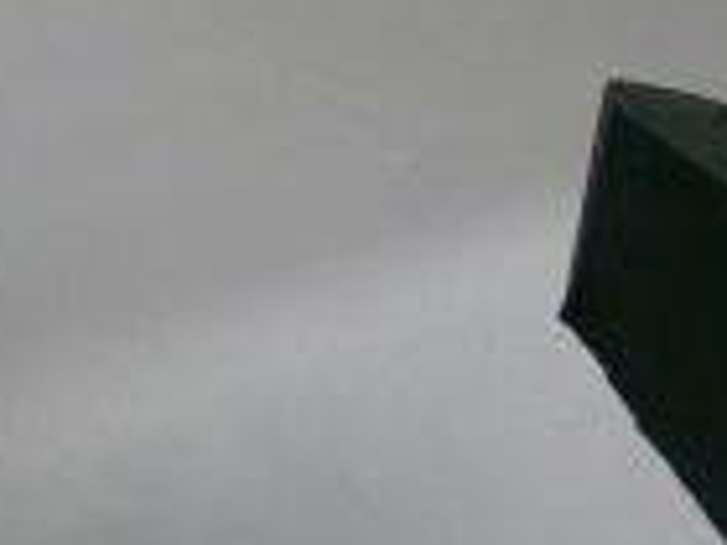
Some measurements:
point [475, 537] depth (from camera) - 15.6 centimeters.
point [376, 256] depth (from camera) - 18.6 centimeters.
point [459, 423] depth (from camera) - 16.8 centimeters.
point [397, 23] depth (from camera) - 23.2 centimeters.
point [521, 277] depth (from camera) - 19.1 centimeters.
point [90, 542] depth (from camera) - 13.9 centimeters.
